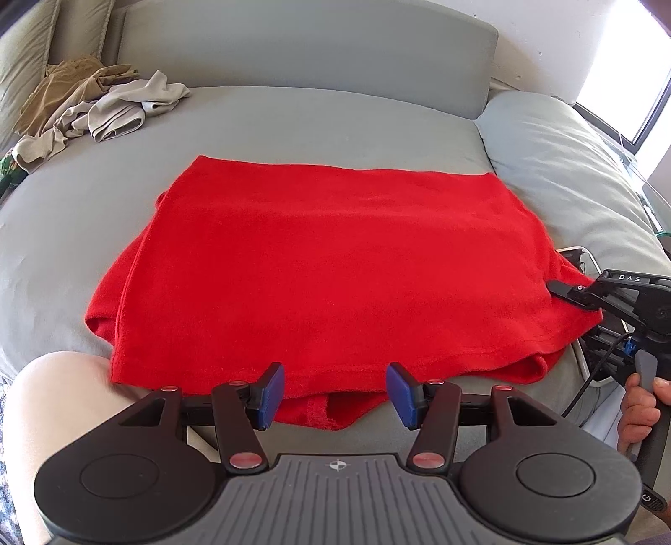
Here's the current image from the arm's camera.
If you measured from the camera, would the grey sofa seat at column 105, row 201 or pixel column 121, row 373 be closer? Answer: Pixel column 121, row 373
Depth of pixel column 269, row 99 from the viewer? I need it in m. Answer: About 0.444 m
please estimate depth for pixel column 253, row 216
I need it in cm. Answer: About 23.2 cm
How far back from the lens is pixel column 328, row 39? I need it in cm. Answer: About 45.6 cm
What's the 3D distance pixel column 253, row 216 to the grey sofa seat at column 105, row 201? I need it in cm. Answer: About 19.2 cm
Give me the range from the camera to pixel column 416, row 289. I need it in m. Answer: About 0.216 m
